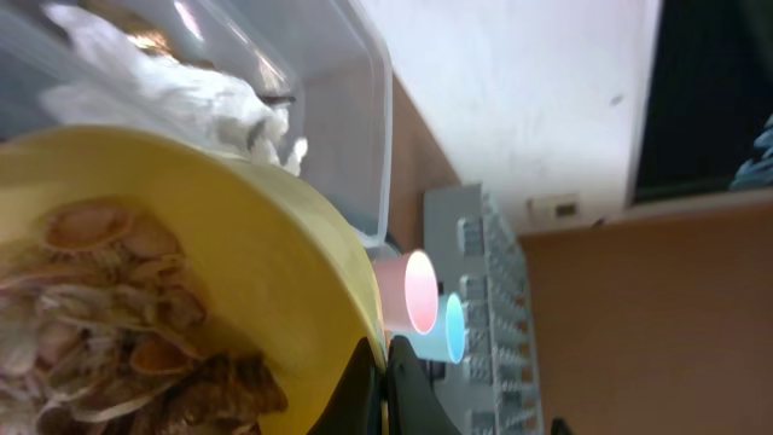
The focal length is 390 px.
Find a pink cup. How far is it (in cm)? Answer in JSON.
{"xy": [419, 296], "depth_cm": 39.5}
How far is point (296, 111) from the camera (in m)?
0.365
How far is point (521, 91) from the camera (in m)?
0.681
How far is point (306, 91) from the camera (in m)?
0.370
